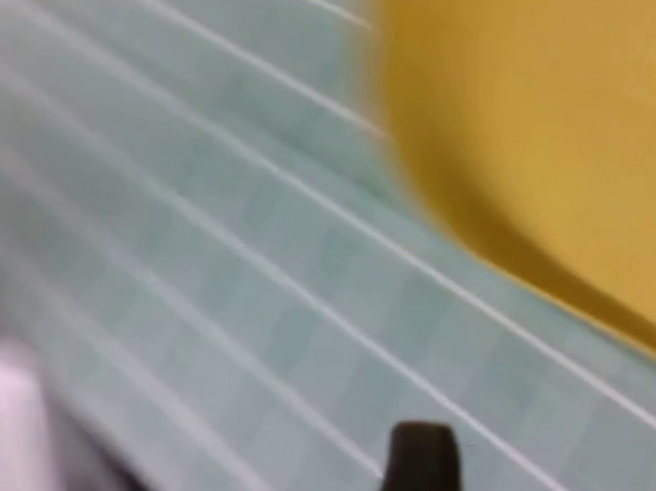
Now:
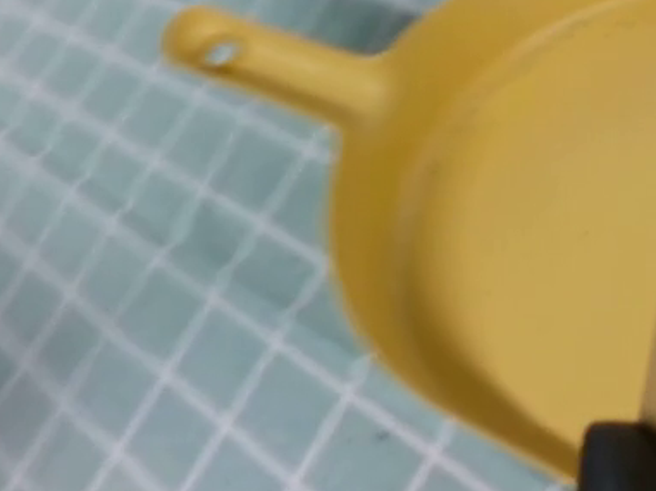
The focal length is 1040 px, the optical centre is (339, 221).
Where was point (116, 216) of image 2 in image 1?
[151, 76]
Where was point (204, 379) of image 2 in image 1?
[262, 239]
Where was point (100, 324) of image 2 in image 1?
[148, 184]
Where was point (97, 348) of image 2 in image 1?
[147, 207]
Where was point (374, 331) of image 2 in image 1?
[441, 202]
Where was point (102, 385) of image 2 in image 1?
[157, 242]
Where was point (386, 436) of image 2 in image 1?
[450, 294]
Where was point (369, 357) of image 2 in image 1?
[428, 222]
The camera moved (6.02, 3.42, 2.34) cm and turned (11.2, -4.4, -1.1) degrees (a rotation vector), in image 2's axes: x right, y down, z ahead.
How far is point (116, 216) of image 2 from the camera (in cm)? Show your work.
Match in image 1: (151, 76)
Lens distortion: small
With the camera's turn undone = (151, 76) rotated by (-11.2, 4.4, 1.1) degrees = (235, 278)
Parallax in x = 235 - 116 = 119 px
Pixels from centre = 235 - 339 = -104 px
Depth = (focal length * move right - pixels from centre * move ahead) / parallax = (1040 * 6.02 - (-104) * 2.34) / 119 = (6260.8 - (-243.36)) / 119 = 6504.16 / 119 = 54.7 cm
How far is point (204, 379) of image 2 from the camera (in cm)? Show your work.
Match in image 1: (262, 239)
Lens distortion: small
With the camera's turn undone = (262, 239) rotated by (-11.2, 4.4, 1.1) degrees = (339, 445)
Parallax in x = 339 - 204 = 135 px
Pixels from centre = 339 - 339 = 0 px
Depth = (focal length * move right - pixels from centre * move ahead) / parallax = (1040 * 6.02 - 0 * 2.34) / 135 = (6260.8 - 0) / 135 = 6260.8 / 135 = 46.4 cm
